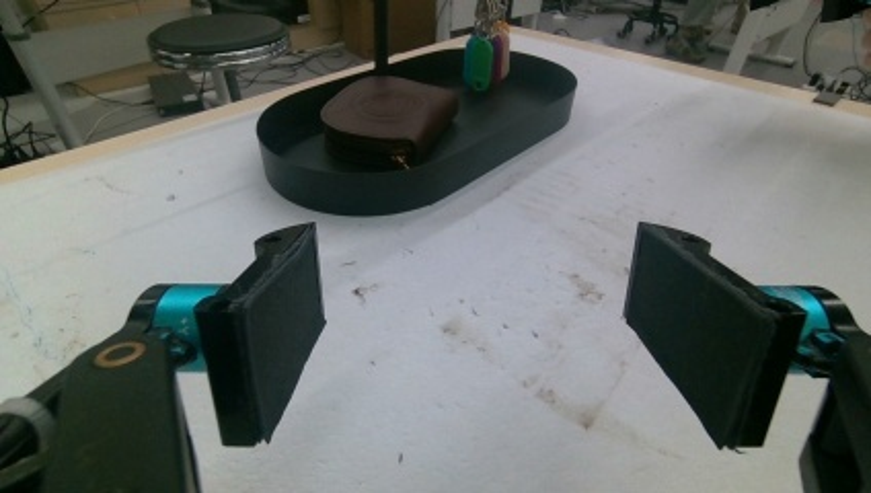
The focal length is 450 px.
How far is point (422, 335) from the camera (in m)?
0.205
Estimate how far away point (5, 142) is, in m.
1.546
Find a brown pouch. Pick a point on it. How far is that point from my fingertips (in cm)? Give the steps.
Where the fingertips would meet: pixel (473, 276), depth ~ 11.4 cm
Brown pouch: pixel (389, 116), depth ~ 32.7 cm
Forward = object depth - fingertip depth = 32.7 - 11.4 = 21.3 cm
Right of the fingertips ~ -4.4 cm
Down from the fingertips ~ -10.3 cm
Distance = sqrt(forward**2 + right**2 + down**2) = sqrt(21.3**2 + (-4.4)**2 + (-10.3)**2) = 24.1 cm
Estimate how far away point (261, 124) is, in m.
0.311
